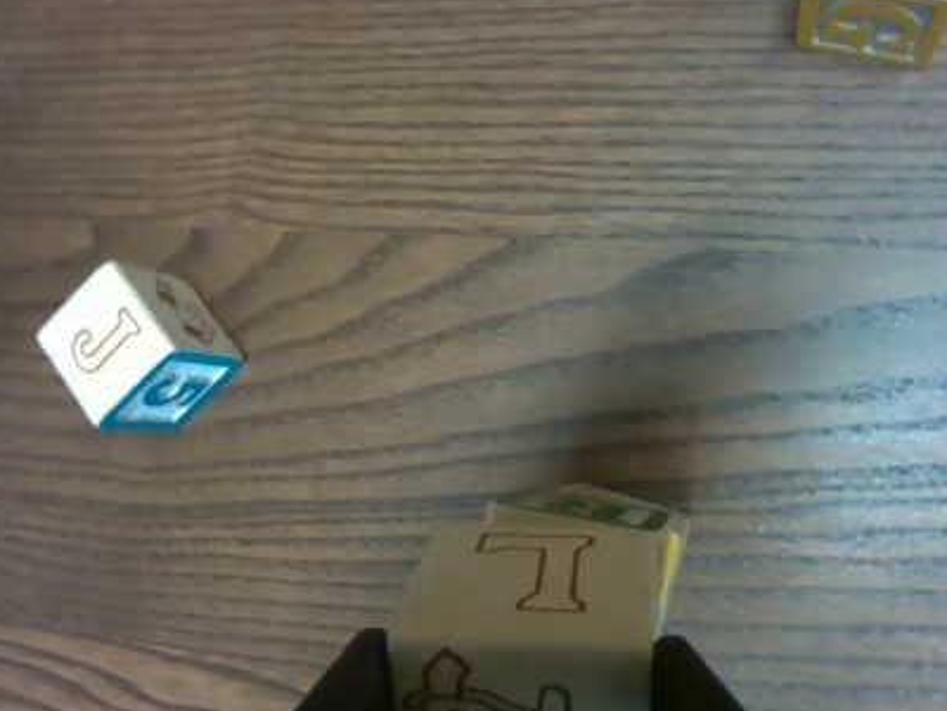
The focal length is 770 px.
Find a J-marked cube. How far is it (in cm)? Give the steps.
Position in the image: (140, 349)
Edge pixels: (76, 290), (197, 410)
Size in pixels = sqrt((197 - 76)^2 + (410 - 290)^2) = 170 px
Actual size: about 4.2 cm
Depth = focal length * actual size / size in pixels = 770 * 4.2 / 170 = 19.0 cm
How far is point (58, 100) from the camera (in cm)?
23.2
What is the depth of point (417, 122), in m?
0.20
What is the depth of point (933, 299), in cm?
17.0
